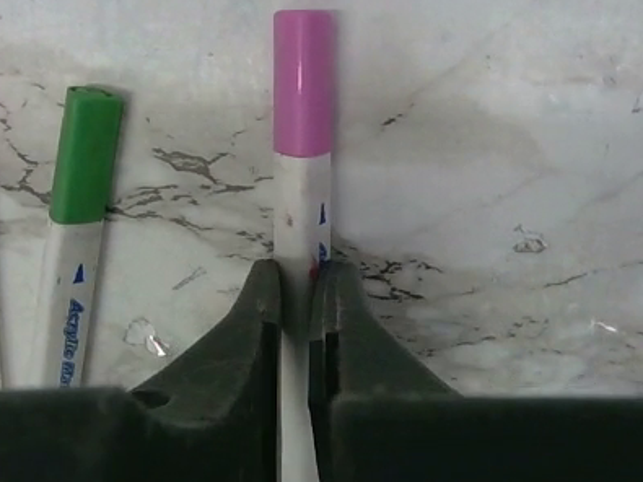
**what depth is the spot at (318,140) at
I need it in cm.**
13.7 cm.

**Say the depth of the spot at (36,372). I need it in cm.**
16.4 cm.

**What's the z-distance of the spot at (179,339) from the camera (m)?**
0.165 m.

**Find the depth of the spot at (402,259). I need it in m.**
0.150 m.

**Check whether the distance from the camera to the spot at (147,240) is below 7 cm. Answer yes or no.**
No.

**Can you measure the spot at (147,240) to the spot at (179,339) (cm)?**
2.7 cm.

